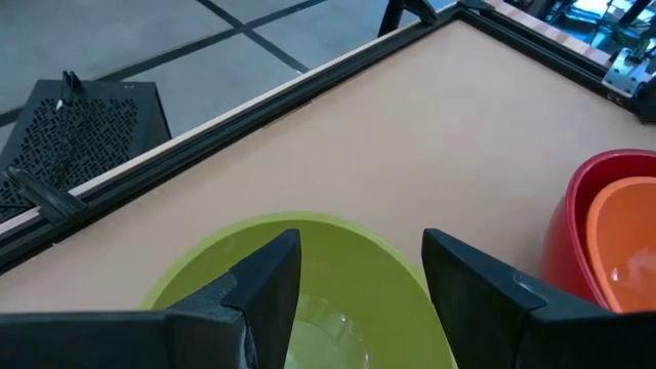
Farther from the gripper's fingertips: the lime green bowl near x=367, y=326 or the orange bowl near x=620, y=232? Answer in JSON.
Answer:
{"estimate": "orange bowl"}
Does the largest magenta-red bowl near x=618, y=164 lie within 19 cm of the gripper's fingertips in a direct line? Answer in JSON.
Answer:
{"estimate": false}
